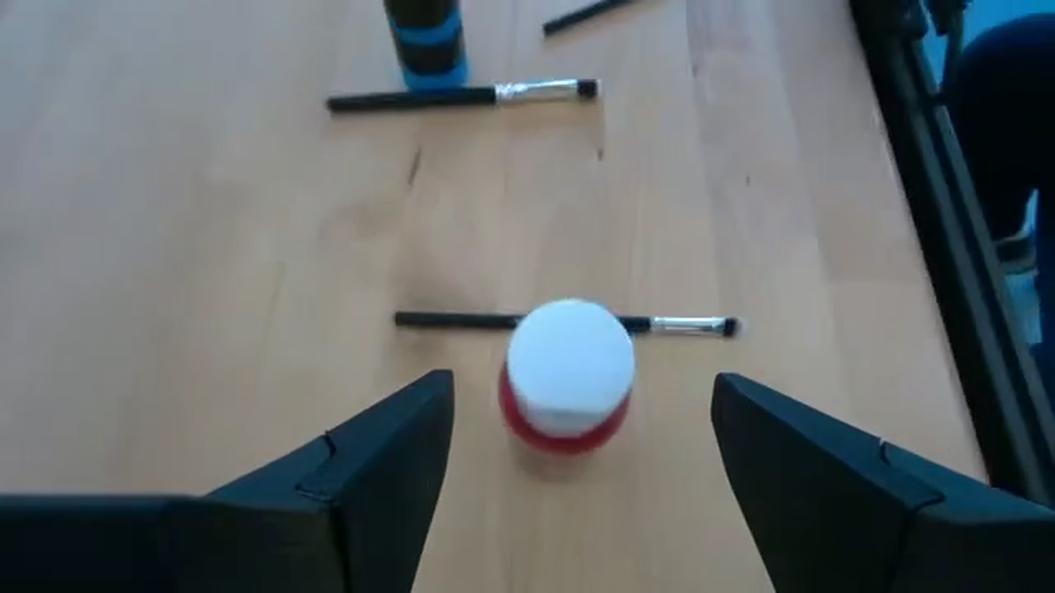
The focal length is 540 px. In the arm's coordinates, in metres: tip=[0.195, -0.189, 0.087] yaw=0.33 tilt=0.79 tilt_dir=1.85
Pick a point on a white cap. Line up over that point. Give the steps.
White cap: at (567, 378)
Where the gripper would land: (581, 396)
Error right in the image ≈ -0.002 m
Error up in the image ≈ 0.004 m
Image right, in the arm's axes = (cos(yaw), sin(yaw)) = (cos(0.33), sin(0.33)) = (0.946, 0.324)
Image up, in the arm's axes = (-sin(yaw), cos(yaw)) = (-0.324, 0.946)
Move = error right * image right + error up * image up = -0.002 * (0.946, 0.324) + 0.004 * (-0.324, 0.946) = (-0.003, 0.003) m
Target = tip + move = (0.195, -0.189) + (-0.003, 0.003) = (0.192, -0.186) m
Length of the move = sqrt((-0.003)^2 + 0.003^2) = 0.004 m
Lined up before moving (within 0.02 m)? 0.004 < 0.02, so yes
